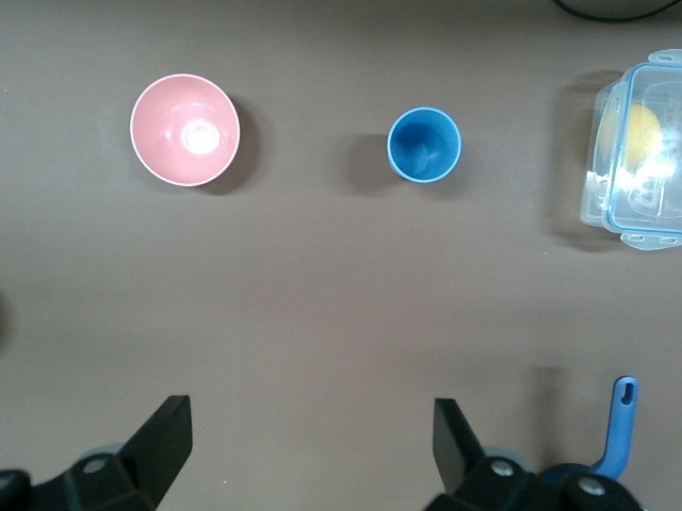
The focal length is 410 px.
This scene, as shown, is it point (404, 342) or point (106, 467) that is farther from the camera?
point (404, 342)

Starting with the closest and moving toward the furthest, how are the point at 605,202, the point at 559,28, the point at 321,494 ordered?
1. the point at 605,202
2. the point at 559,28
3. the point at 321,494

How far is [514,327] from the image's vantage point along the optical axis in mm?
593

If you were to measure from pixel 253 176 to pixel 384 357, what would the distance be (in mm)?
316

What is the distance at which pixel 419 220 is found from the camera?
1.886 feet

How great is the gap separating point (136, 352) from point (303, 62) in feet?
1.55

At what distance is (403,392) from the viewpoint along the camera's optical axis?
0.60m

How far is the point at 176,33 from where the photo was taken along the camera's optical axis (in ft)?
1.78

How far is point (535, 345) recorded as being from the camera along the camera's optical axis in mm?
596

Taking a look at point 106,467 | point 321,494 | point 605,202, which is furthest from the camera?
point 321,494

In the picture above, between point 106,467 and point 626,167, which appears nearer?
point 106,467

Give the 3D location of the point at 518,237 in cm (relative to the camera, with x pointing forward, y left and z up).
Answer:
(57.9, -24.6, 2.7)

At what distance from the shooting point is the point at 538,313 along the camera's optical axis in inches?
23.27

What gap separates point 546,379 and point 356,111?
47.3cm

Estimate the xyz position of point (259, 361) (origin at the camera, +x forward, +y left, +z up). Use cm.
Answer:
(59.6, 12.2, -15.1)

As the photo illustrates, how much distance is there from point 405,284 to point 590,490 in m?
0.49

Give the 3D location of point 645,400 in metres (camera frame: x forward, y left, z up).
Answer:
(0.606, -0.448, -0.213)

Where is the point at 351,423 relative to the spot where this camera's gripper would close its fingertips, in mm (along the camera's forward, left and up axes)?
(444, -22, -186)

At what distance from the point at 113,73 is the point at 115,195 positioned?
16.2cm

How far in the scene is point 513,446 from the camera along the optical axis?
24.14 inches

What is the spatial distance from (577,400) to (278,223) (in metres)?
0.51

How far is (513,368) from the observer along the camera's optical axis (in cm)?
60.0

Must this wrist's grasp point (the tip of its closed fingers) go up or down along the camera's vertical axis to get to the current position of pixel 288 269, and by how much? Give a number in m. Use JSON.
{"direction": "up", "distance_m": 0.042}

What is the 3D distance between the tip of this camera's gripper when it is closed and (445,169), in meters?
0.37

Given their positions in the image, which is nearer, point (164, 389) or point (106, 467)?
point (106, 467)

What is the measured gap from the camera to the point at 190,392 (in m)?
0.60

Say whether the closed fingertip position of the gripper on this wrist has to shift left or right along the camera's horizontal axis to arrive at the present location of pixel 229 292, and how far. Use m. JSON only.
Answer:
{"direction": "left", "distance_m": 0.151}
